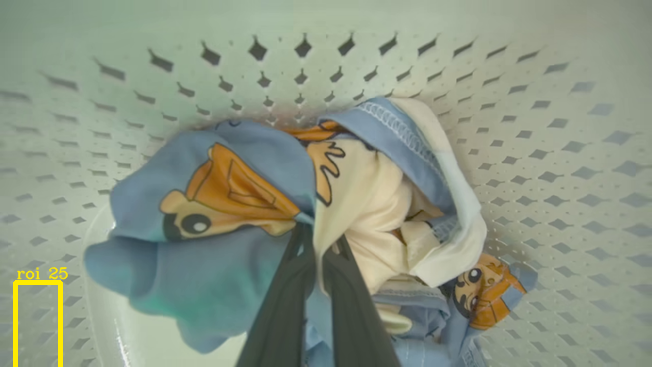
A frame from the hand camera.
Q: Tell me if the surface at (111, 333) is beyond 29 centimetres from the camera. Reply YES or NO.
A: NO
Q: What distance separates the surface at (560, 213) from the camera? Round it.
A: roughly 10 centimetres
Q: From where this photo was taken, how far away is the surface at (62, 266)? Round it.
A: roughly 13 centimetres
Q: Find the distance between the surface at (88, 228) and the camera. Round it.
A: roughly 13 centimetres
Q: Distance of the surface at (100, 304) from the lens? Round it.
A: roughly 14 centimetres
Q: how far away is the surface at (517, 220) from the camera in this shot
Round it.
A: roughly 12 centimetres
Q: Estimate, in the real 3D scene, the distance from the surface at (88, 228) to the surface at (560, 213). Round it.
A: roughly 23 centimetres
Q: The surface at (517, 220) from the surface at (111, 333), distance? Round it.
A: roughly 23 centimetres
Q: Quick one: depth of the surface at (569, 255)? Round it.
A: roughly 10 centimetres
